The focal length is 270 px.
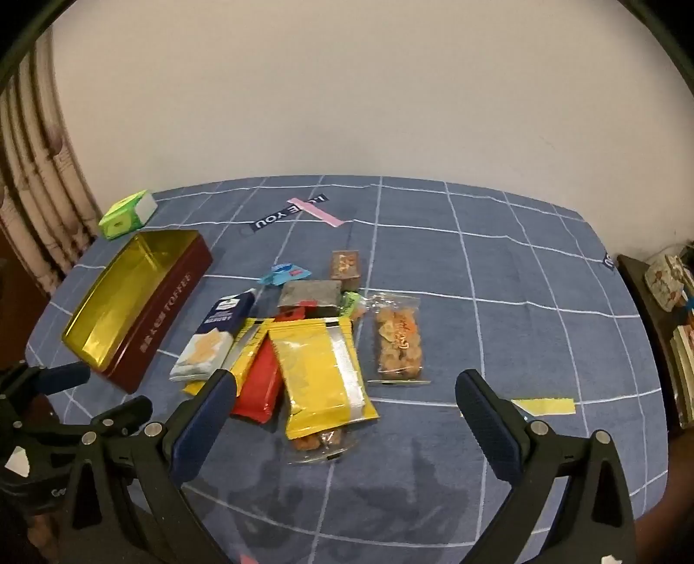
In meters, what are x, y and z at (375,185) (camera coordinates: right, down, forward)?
(0.055, -0.199, 0.460)

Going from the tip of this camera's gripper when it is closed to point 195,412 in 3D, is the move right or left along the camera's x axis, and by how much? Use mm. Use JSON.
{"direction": "left", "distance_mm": 50}

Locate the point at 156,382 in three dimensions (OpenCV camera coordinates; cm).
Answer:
(-20.9, 9.8, 23.0)

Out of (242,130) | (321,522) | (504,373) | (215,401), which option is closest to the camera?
(215,401)

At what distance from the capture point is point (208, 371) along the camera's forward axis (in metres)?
0.195

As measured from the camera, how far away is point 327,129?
0.439 meters

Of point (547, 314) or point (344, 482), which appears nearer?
point (344, 482)

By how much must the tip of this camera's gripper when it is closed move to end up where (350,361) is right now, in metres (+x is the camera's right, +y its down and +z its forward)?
(0.002, 0.016, 0.078)

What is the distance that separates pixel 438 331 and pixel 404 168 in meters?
0.351

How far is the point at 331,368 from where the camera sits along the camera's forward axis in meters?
0.201

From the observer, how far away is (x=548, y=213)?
0.399 meters

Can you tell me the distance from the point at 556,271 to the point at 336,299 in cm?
32.1

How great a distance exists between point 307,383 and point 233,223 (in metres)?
0.334

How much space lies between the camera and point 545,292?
27.8 centimetres

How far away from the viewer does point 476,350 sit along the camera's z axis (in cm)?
23.9

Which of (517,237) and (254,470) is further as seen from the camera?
(517,237)

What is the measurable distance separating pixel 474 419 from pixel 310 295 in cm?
20.3

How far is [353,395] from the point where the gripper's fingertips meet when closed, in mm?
71

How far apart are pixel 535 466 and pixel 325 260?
1.021ft

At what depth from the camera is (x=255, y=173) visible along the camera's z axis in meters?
0.529

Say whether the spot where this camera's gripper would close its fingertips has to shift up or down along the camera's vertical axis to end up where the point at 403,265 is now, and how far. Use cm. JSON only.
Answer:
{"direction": "up", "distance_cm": 7.1}

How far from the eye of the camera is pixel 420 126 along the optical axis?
1.314 feet

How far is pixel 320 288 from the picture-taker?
269mm

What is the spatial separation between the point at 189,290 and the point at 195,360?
14.8cm

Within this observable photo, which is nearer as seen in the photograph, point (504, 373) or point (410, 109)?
point (504, 373)

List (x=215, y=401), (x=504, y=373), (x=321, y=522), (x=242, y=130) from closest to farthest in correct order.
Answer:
(x=215, y=401)
(x=321, y=522)
(x=504, y=373)
(x=242, y=130)

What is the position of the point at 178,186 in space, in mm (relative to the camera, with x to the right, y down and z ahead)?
(-452, -290, 576)
